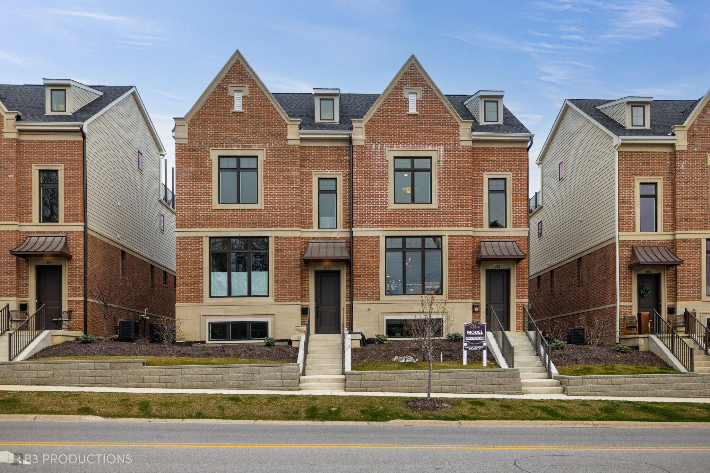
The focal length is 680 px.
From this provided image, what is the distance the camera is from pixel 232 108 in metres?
27.0

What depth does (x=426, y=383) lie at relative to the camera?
20.1 m

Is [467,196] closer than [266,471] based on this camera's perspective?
No

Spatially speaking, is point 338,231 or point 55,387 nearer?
point 55,387

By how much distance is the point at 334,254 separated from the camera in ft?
86.5

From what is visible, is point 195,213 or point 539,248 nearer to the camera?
point 195,213

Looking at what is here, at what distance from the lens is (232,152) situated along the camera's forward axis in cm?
2684

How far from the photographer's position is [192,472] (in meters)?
10.4

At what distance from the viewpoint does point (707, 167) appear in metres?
27.9

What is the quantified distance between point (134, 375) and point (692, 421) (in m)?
15.3

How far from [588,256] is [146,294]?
843 inches

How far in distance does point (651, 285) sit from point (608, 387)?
29.0 ft

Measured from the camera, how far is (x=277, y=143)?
2703cm

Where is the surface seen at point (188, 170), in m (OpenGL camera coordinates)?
(-6.50, 2.60, -26.67)

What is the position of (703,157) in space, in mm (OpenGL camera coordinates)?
(14266, 3239, -27891)

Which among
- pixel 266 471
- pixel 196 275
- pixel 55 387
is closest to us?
pixel 266 471

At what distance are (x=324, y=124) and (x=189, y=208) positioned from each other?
258 inches

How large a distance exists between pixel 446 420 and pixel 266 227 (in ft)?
40.7

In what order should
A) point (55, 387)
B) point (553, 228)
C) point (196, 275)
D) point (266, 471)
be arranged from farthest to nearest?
1. point (553, 228)
2. point (196, 275)
3. point (55, 387)
4. point (266, 471)

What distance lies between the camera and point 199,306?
26312 millimetres

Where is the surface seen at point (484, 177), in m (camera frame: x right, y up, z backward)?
(5.28, 2.40, -27.88)

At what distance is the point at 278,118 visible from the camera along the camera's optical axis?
27.1 m

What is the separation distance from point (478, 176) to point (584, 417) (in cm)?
1246
